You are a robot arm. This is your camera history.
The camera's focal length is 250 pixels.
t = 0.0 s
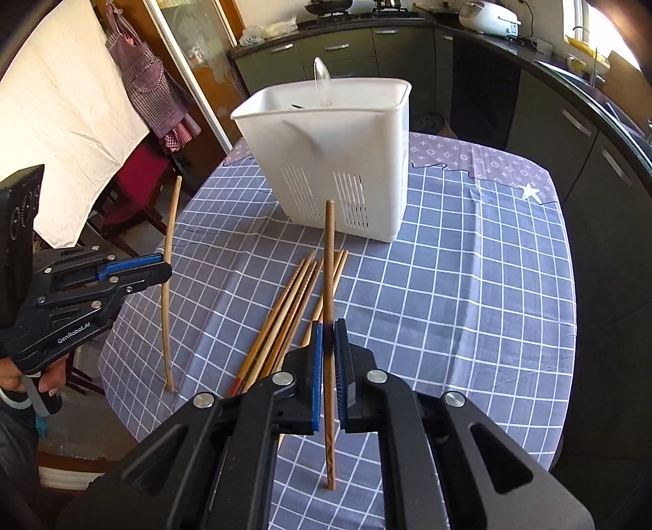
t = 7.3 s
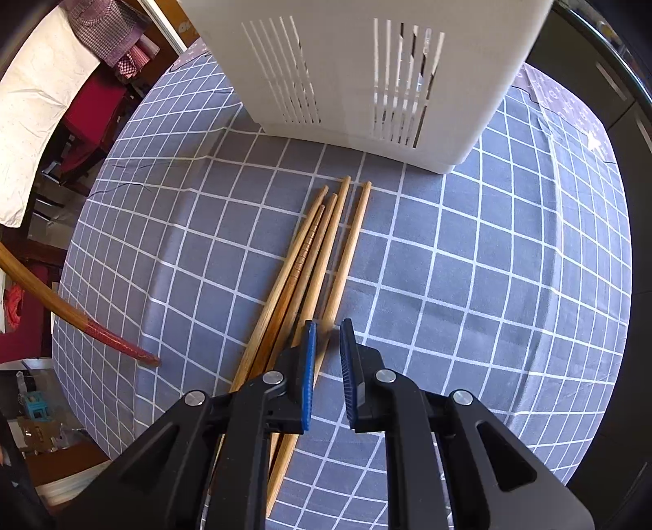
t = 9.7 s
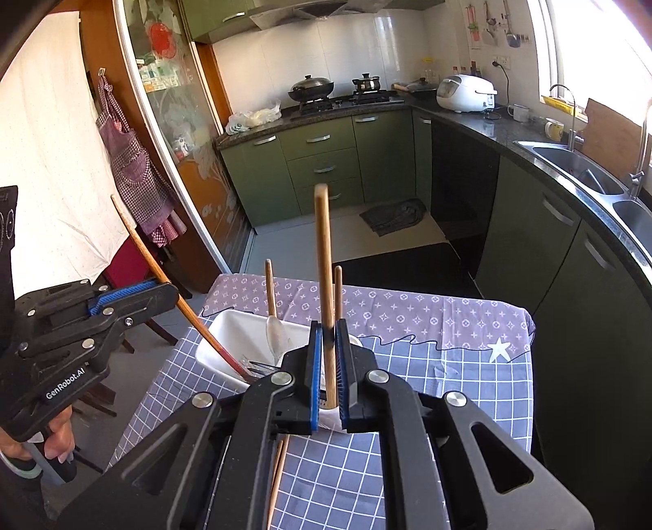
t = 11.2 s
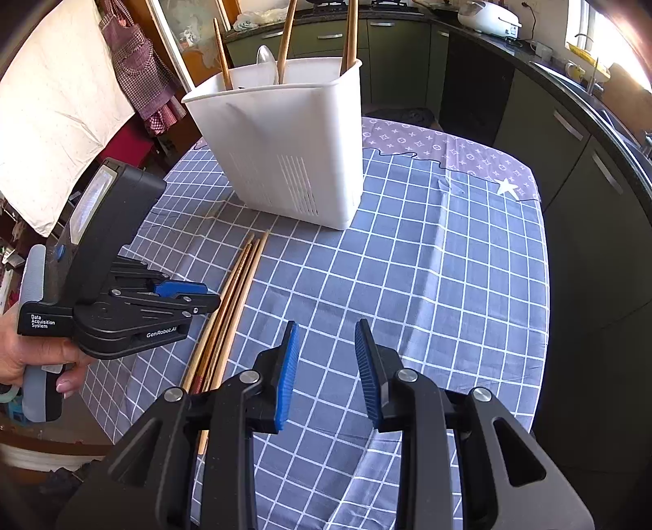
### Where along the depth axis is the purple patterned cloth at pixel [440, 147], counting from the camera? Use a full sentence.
Seen from the camera, the purple patterned cloth at pixel [440, 147] lies at a depth of 301 mm.

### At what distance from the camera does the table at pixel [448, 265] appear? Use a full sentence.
From where the picture was taken, the table at pixel [448, 265] is about 223 mm away.

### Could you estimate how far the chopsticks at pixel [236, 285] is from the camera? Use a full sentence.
The distance from the camera to the chopsticks at pixel [236, 285] is 243 mm.

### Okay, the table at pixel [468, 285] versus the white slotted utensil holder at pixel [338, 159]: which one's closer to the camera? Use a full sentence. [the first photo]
Between the table at pixel [468, 285] and the white slotted utensil holder at pixel [338, 159], the lens is nearest to the white slotted utensil holder.

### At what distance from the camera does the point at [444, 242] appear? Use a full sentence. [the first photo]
The z-distance from the camera to the point at [444, 242] is 251 mm.

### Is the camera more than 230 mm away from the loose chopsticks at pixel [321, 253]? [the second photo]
No

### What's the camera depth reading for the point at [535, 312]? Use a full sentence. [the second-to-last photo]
The image puts the point at [535, 312] at a depth of 625 mm.

